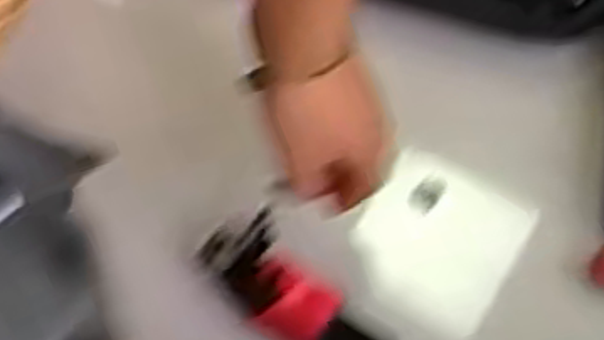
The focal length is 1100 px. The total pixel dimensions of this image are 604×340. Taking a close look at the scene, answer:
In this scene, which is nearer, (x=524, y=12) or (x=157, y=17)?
(x=524, y=12)

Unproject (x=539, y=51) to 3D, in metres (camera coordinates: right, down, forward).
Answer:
(0.145, -0.073, 0.675)

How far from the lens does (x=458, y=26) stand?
0.709 meters

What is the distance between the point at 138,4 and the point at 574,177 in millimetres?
336

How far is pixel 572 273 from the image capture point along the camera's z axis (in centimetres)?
68.2

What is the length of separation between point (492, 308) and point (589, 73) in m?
0.164

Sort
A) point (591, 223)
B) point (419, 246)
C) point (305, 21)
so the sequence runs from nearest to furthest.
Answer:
point (305, 21) < point (591, 223) < point (419, 246)

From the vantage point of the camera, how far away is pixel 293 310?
0.632m

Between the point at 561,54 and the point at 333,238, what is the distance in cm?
21.3

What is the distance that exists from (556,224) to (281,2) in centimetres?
28.6

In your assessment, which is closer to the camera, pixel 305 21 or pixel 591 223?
pixel 305 21

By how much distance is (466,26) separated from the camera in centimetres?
70.3

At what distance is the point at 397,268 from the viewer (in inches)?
29.79

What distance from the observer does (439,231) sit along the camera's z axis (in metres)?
0.734

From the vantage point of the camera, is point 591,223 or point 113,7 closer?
point 591,223

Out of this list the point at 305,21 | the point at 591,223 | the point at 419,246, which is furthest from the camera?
the point at 419,246

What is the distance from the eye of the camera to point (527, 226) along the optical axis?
0.690 metres

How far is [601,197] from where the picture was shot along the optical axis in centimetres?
66.3

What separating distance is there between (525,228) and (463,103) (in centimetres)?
8.9

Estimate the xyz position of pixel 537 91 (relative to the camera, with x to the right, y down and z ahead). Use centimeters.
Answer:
(14.5, -4.8, 67.6)

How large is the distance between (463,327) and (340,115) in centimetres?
26.9

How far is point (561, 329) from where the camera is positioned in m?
0.688

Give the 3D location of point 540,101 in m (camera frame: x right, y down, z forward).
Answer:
(0.146, -0.042, 0.675)
